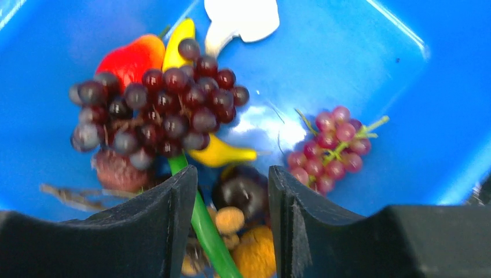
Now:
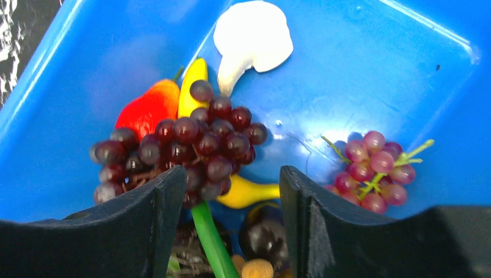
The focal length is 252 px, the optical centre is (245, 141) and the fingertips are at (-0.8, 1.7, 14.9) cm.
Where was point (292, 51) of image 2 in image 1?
[277, 26]
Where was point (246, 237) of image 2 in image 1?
[219, 191]
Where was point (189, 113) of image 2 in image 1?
[176, 67]
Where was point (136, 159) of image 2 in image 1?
[121, 103]
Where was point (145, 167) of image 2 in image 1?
[129, 112]
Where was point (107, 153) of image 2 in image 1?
[91, 92]
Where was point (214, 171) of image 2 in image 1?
[199, 122]
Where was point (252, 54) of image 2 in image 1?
[240, 23]
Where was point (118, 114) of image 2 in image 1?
[101, 59]
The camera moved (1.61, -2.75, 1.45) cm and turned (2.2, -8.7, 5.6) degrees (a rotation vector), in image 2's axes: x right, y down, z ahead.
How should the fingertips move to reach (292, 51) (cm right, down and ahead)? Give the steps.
Same point in image 1: (277, 26)
Lens distortion: small
With the camera's turn undone = (277, 26) rotated by (-2.2, 8.7, -5.6) degrees = (305, 30)
Parallax in y = 30 - 51 = -21 px
Pixels from centre = 30 - 141 = -111 px
Depth = (focal length * move down - pixels from centre * move ahead) / parallax = (252 * (-2.75) - (-111) * 1.45) / (-21) = (-693 - (-160.95)) / (-21) = -532.05 / (-21) = 25.3 cm
Right of the camera = (x - centre x) * depth / focal length = (292 - 245) * 25.3 / 252 = 4.7 cm
Down from the camera = (y - centre y) * depth / focal length = (51 - 141) * 25.3 / 252 = -9.0 cm
Offset = (right, down, depth) - fingertips = (4.7, -9.0, 25.3) - (-0.8, 1.7, 14.9) = (5.5, -10.7, 10.4) cm
Between the fingers? no
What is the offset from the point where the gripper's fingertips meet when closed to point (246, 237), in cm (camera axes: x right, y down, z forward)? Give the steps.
Same point in image 1: (219, 191)
Lens distortion: small
With the camera's turn undone = (219, 191) rotated by (-2.2, 8.7, -5.6) degrees = (263, 201)
Parallax in y = 201 - 237 = -36 px
Pixels from centre = 201 - 141 = 60 px
Depth = (focal length * move down - pixels from centre * move ahead) / parallax = (252 * (-2.75) - 60 * 1.45) / (-36) = (-693 - 87) / (-36) = -780 / (-36) = 21.7 cm
Right of the camera = (x - centre x) * depth / focal length = (246 - 245) * 21.7 / 252 = 0.1 cm
Down from the camera = (y - centre y) * depth / focal length = (237 - 141) * 21.7 / 252 = 8.3 cm
Offset = (right, down, depth) - fingertips = (0.1, 8.3, 21.7) - (-0.8, 1.7, 14.9) = (0.9, 6.6, 6.8) cm
Between the fingers? no
